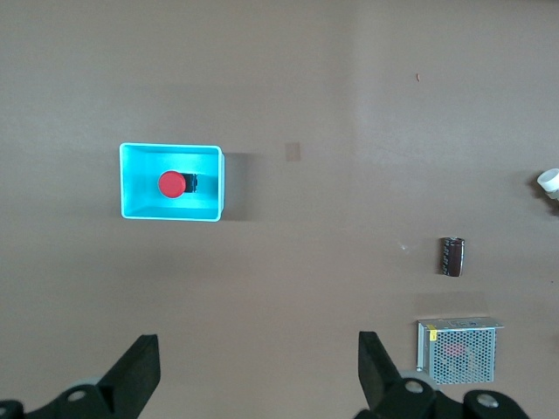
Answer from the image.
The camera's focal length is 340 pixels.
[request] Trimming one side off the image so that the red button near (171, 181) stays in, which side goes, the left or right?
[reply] right
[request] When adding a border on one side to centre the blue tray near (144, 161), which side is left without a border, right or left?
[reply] right
